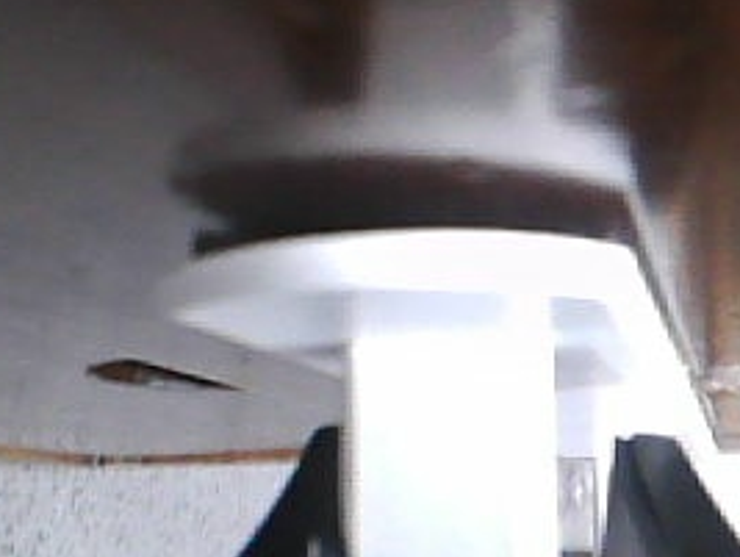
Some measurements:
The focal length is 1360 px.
Operator: Order pixel <464, 76> and pixel <156, 369> by distance to the camera: which is closest? Answer in a sentence.
Robot: Pixel <464, 76> is closest.
Operator: How far is pixel <442, 314> from pixel <70, 494>? Tell me briefly.
Robot: Estimated: 13 in.
Operator: Any idea how far pixel <303, 400> is from pixel <392, 272>? Tell me briefly.
Robot: Estimated: 5 in.
Operator: Compare pixel <303, 400> with pixel <70, 494>: which one is closer to the camera? Tell me briefly.
Robot: pixel <303, 400>
Operator: Find the distance between pixel <234, 248> and the camera. Tell me briefly.
Robot: 4 in.
Operator: please estimate depth for pixel <392, 272>
Tell me briefly.
Robot: Close to 3 in.
